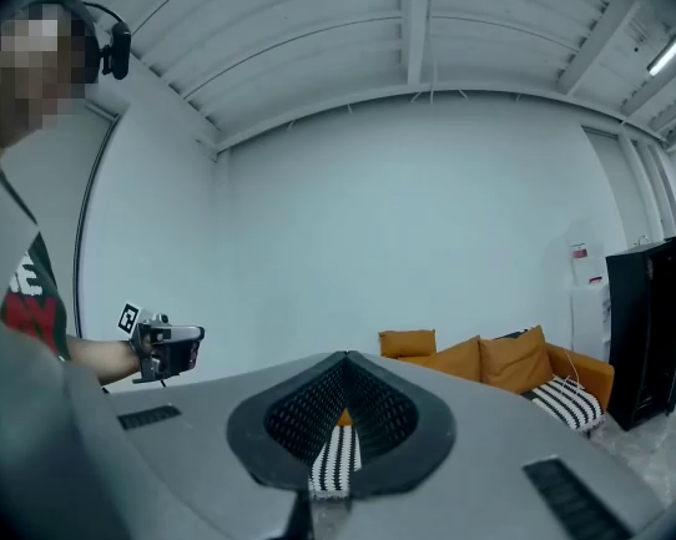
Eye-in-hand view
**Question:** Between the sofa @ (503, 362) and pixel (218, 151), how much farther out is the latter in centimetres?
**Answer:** around 71 cm

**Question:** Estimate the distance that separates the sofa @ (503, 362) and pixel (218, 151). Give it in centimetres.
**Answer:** around 270 cm

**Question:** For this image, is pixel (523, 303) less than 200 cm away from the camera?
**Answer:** yes

